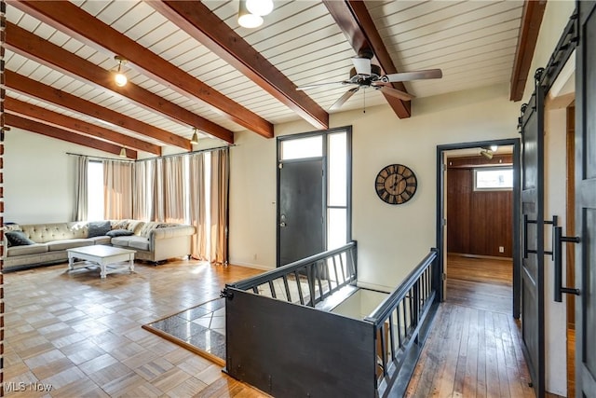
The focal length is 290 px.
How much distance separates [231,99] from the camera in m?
4.47

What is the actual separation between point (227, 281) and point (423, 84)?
13.5 ft

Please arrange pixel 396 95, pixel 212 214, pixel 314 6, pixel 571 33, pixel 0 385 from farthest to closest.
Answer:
pixel 212 214
pixel 396 95
pixel 314 6
pixel 571 33
pixel 0 385

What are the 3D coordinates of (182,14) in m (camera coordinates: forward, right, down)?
(2.37, -0.93, -1.49)

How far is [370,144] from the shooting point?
442 cm

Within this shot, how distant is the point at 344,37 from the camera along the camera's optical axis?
2777 mm

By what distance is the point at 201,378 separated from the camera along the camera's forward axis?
2250mm

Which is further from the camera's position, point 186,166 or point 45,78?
point 186,166

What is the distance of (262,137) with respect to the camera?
568cm

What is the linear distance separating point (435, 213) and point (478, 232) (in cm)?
346

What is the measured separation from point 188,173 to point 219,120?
1877 millimetres

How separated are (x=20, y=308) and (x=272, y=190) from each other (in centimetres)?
381

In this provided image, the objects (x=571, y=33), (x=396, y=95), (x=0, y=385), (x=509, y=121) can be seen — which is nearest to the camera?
(x=0, y=385)

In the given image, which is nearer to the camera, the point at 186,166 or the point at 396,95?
the point at 396,95

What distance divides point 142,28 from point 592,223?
3639 mm

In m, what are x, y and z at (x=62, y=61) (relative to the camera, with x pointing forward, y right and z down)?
(3.38, -2.72, -1.59)

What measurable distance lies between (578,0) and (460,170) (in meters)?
6.24

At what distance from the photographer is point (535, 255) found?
188 cm

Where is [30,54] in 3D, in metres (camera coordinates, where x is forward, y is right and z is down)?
(3.12, -2.85, -1.54)

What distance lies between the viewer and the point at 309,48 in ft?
9.75

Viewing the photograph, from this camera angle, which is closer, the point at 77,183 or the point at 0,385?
the point at 0,385

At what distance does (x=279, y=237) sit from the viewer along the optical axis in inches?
213

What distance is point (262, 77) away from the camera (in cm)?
324
